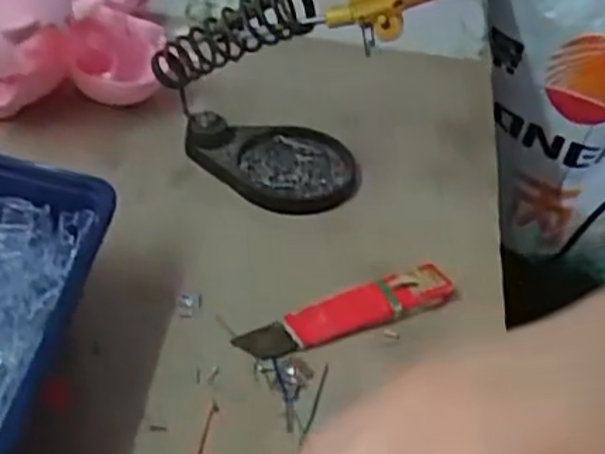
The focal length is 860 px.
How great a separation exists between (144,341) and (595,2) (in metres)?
0.56

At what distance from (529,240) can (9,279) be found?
0.64 meters

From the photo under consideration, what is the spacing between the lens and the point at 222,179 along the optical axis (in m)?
0.46

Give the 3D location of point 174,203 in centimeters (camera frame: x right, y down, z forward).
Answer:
(-6.7, -1.2, 44.7)

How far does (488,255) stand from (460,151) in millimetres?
80

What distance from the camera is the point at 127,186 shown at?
1.480 feet

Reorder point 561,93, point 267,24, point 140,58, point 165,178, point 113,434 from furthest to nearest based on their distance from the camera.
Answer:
point 561,93, point 140,58, point 165,178, point 267,24, point 113,434

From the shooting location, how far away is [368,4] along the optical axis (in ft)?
1.28

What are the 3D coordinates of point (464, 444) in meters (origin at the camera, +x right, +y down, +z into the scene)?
(0.032, 0.043, 0.170)

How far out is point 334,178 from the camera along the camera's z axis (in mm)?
466

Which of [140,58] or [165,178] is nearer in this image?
[165,178]

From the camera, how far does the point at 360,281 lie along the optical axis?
1.371ft

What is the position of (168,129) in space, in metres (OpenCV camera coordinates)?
(-0.075, -0.055, 0.482)

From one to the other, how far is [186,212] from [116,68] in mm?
112

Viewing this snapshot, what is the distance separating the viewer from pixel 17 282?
1.108 feet

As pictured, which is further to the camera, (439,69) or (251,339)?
(439,69)

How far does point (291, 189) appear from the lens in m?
0.45

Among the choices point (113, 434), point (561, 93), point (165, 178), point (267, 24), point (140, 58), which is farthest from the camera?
point (561, 93)

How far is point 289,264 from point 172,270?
5.6 cm

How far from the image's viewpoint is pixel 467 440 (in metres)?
0.17

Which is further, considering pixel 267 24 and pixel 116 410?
pixel 267 24

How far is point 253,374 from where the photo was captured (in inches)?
14.43

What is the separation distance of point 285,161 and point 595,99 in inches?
16.94
